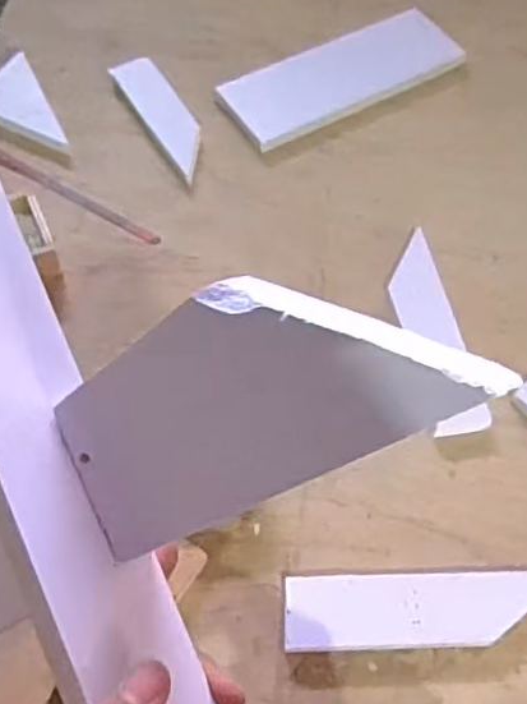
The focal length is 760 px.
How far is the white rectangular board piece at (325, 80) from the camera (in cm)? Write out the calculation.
Edges: (236, 122), (446, 34)
Actual span ≈ 30.3 cm
Apparent span = sqrt((446 - 236)^2 + (122 - 34)^2) = 228 px
Distance from the camera = focal length * actual span / apparent span = 760 * 30.3 / 228 = 101.0 cm
